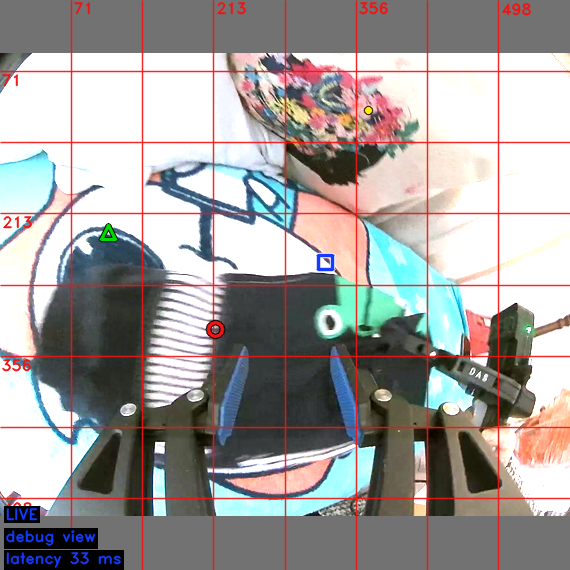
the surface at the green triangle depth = 14.5cm
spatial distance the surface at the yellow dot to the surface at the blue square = 17.0cm
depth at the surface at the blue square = 26.4cm
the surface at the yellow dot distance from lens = 13.4cm
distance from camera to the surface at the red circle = 16.9cm
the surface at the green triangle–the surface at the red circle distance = 12.0cm
